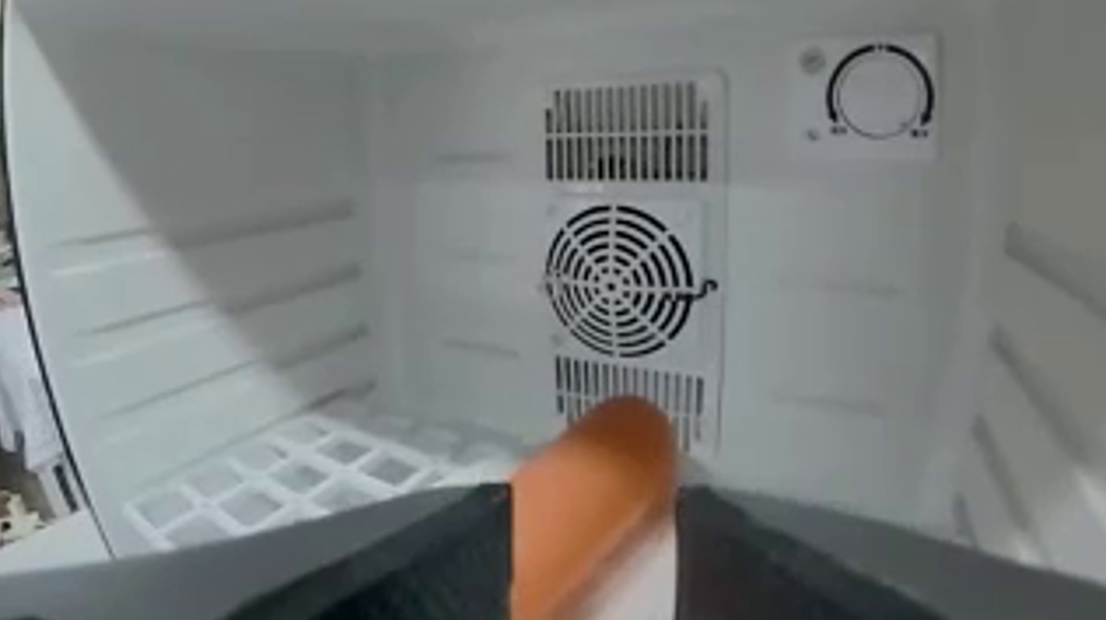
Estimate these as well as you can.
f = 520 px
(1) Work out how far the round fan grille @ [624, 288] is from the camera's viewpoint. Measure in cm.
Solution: ~26.3cm
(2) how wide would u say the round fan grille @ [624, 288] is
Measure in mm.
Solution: ~81mm
